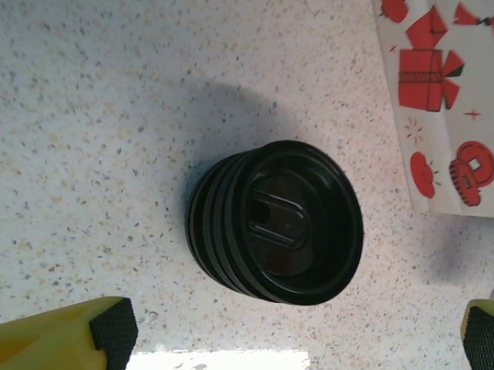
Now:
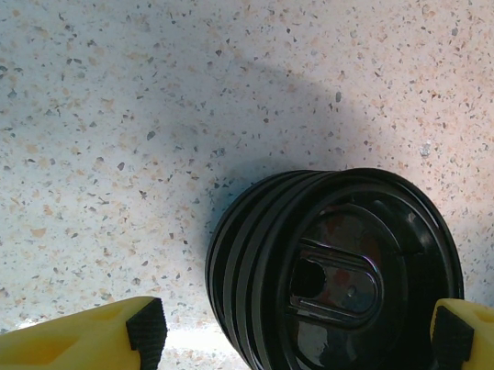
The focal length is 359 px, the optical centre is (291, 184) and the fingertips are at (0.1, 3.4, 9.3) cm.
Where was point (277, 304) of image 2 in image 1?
[242, 224]
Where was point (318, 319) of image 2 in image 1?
[268, 239]
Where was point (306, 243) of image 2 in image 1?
[255, 192]
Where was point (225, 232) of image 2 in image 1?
[198, 195]
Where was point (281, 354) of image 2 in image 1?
[249, 256]
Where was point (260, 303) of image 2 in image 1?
[231, 222]
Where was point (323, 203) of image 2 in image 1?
[265, 161]
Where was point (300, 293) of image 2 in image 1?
[255, 220]
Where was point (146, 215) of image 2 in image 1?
[137, 188]
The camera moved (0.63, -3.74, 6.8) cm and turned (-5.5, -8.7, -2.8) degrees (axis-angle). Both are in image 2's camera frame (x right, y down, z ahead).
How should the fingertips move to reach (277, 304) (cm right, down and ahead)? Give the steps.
Same point in image 1: (242, 224)
Lens distortion: small
Without the rotation = (242, 224) rotated by (5.5, 8.7, 2.8) degrees = (296, 188)
Parallax in y = 188 - 304 = -116 px
Pixels from centre = 188 - 184 = 4 px
Depth = (focal length * move down - pixels from centre * move ahead) / parallax = (359 * (-3.74) - 4 * 6.8) / (-116) = (-1342.66 - 27.2) / (-116) = -1369.86 / (-116) = 11.8 cm
Right of the camera = (x - centre x) * depth / focal length = (277 - 291) * 11.8 / 359 = -0.5 cm
Down from the camera = (y - centre y) * depth / focal length = (304 - 184) * 11.8 / 359 = 3.9 cm
From the fingertips = (right, down, depth) - fingertips = (-0.5, 3.9, 11.8) - (0.1, 3.4, 9.3) = (-0.6, 0.5, 2.5) cm
Between the fingers? no
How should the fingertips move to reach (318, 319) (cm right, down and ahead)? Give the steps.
Same point in image 1: (268, 239)
Lens distortion: small
Without the rotation = (268, 239) rotated by (5.5, 8.7, 2.8) degrees = (321, 204)
Parallax in y = 204 - 319 = -115 px
Pixels from centre = 204 - 184 = 20 px
Depth = (focal length * move down - pixels from centre * move ahead) / parallax = (359 * (-3.74) - 20 * 6.8) / (-115) = (-1342.66 - 136) / (-115) = -1478.66 / (-115) = 12.9 cm
Right of the camera = (x - centre x) * depth / focal length = (318 - 291) * 12.9 / 359 = 1.0 cm
Down from the camera = (y - centre y) * depth / focal length = (319 - 184) * 12.9 / 359 = 4.9 cm
From the fingertips = (right, down, depth) - fingertips = (1.0, 4.9, 12.9) - (0.1, 3.4, 9.3) = (0.9, 1.5, 3.6) cm
Between the fingers? no
